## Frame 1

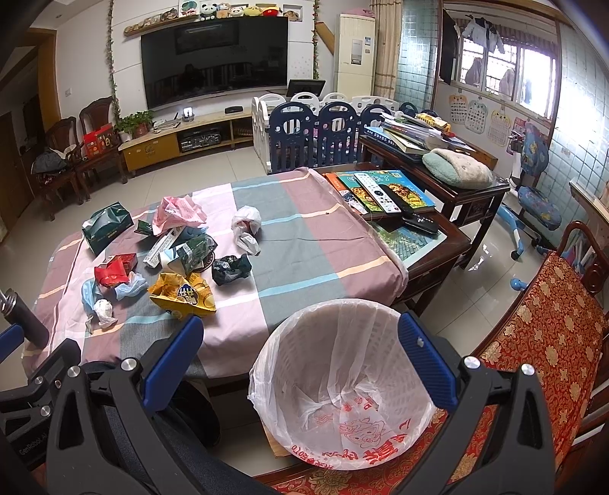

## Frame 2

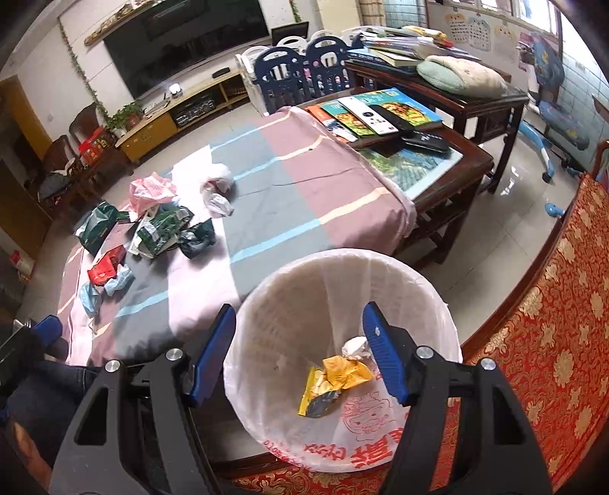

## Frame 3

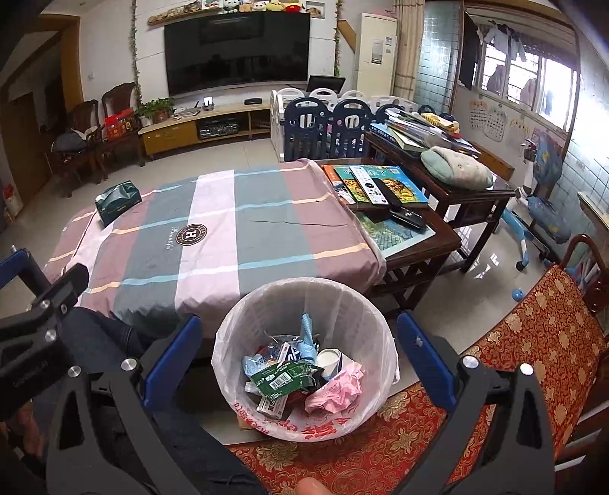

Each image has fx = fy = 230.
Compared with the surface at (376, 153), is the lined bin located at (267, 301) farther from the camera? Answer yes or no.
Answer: No
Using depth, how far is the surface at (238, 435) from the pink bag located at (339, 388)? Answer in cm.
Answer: They're about 48.5 centimeters apart.
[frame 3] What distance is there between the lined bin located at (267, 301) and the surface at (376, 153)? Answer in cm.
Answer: Roughly 85.9 centimeters in a straight line.
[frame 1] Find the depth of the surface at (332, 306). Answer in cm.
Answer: It's 38.8 centimeters away.
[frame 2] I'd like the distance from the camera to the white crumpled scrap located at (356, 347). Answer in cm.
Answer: The camera is 37.1 centimeters from the white crumpled scrap located at (356, 347).
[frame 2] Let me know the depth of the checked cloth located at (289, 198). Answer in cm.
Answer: That's 40.5 centimeters.
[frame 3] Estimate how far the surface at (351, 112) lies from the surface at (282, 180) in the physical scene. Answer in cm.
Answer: roughly 129.8 centimeters
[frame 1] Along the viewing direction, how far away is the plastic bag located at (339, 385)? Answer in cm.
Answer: It's 45.2 centimeters away.
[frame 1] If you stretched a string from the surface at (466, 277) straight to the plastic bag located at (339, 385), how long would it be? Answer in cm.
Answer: Somewhere around 100.3 centimeters.
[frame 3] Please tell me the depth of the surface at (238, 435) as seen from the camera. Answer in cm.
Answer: It's 52.5 centimeters away.
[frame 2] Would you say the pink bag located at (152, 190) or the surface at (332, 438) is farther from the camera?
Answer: The pink bag located at (152, 190) sits farther back.
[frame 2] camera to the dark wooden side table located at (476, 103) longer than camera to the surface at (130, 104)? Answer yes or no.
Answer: No
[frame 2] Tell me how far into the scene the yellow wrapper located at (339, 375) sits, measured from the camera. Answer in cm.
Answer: It's 35.1 centimeters away.
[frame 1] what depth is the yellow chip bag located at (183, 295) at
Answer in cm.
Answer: I'd estimate 35.4 centimeters.
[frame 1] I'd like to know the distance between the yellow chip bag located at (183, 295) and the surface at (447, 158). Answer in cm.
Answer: That's roughly 78.2 centimeters.
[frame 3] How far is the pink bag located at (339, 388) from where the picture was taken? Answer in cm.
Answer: 31.1 centimeters or so.
